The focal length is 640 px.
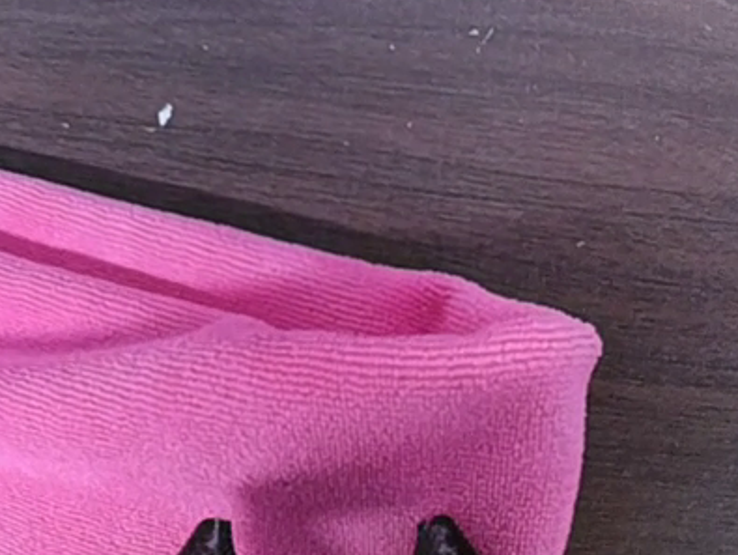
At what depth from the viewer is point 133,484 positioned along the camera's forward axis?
0.103m

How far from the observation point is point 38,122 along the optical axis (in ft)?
0.456

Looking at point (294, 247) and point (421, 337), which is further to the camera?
point (294, 247)

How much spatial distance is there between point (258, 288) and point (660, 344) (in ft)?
0.259

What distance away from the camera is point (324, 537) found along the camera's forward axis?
0.332ft

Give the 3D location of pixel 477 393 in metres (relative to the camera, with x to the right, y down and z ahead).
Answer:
(0.016, 0.017, 0.091)

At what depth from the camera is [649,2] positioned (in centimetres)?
13.0

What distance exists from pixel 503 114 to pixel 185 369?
0.266ft

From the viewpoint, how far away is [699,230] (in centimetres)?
12.0

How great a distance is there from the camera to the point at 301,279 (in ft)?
0.378

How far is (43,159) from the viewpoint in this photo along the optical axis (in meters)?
0.137

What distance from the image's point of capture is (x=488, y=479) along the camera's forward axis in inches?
3.72

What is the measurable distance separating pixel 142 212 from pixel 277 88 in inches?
1.58

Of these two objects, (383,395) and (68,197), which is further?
(68,197)

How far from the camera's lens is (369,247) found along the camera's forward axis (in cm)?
12.6

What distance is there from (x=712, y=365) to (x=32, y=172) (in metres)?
0.158

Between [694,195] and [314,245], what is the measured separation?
8.1 cm

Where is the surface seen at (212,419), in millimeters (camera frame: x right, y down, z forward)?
(-25, 23, 97)

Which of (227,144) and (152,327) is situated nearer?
(152,327)

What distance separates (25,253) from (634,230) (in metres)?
0.128

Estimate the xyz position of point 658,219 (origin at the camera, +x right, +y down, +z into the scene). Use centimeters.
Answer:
(6.0, -1.1, 12.1)
